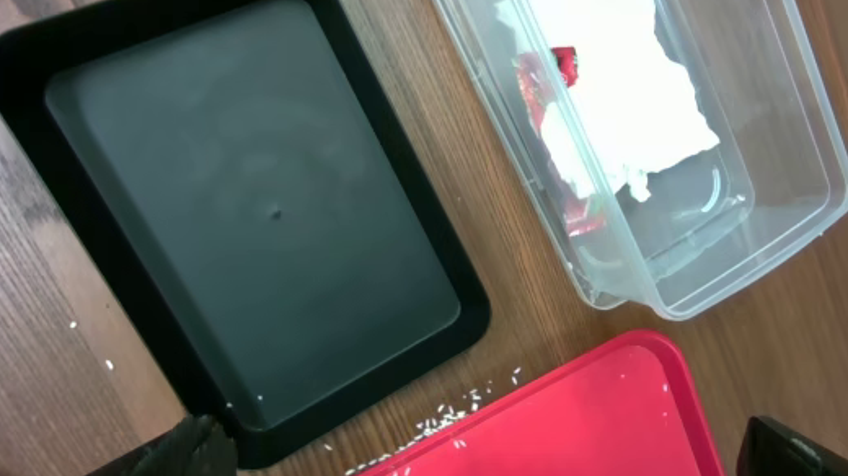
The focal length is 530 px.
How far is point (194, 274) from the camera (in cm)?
33.0
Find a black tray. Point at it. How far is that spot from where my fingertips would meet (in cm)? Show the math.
Where the fingertips would meet: pixel (481, 444), depth ≈ 9.5 cm
Black tray: pixel (189, 100), depth ≈ 32.8 cm
Forward = object depth - fingertip depth = 32.8 - 9.5 = 23.3 cm
Right of the fingertips ≈ -18.4 cm
Down from the fingertips ≈ -13.2 cm
Straight-line distance = √(forward² + right² + down²) = √(23.3² + (-18.4)² + (-13.2)²) = 32.5 cm
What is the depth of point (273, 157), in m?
0.344
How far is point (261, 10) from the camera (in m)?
0.341
